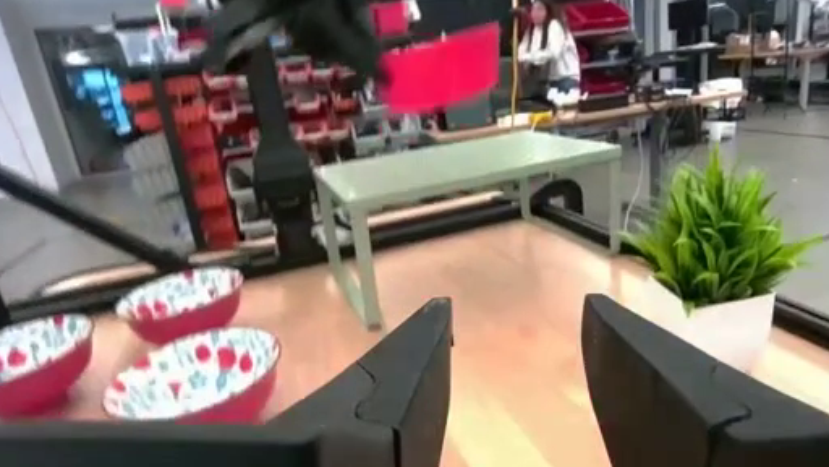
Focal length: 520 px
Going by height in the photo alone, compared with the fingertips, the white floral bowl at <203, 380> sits lower.
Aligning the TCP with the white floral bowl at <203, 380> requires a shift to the left.
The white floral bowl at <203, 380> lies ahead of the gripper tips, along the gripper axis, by 25.6 centimetres.
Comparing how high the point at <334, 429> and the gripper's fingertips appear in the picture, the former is lower.
